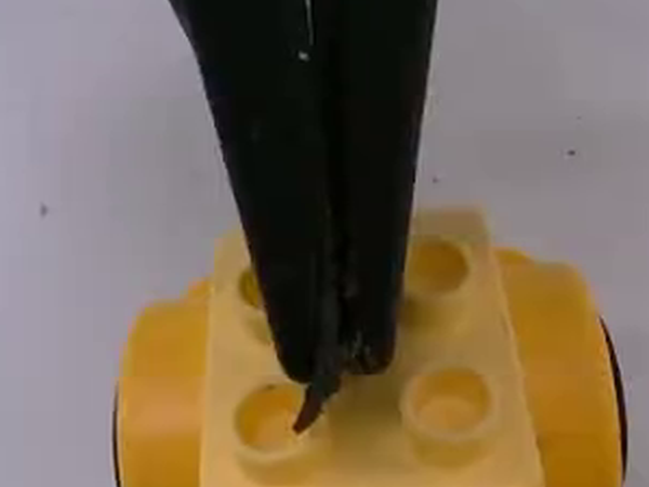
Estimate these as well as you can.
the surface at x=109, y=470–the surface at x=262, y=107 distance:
7 cm
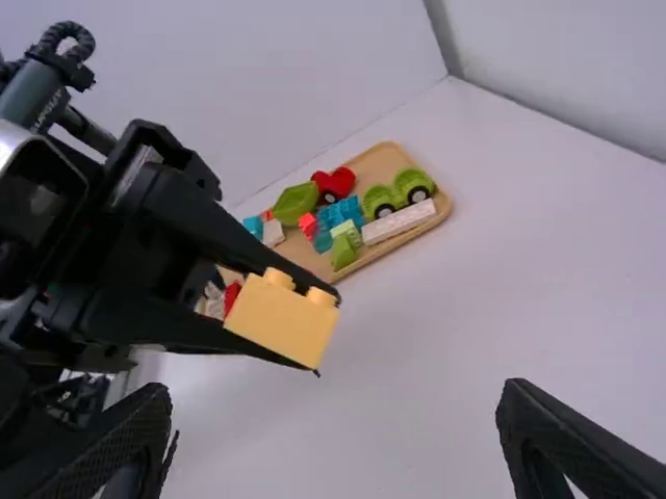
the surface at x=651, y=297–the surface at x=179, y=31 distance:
72 cm
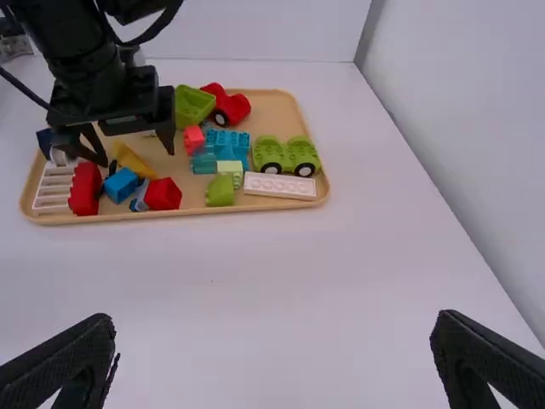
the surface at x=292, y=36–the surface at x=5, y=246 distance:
59 cm
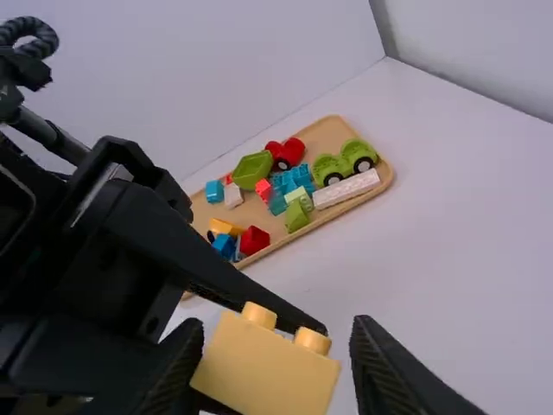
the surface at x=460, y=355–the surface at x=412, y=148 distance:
30 cm
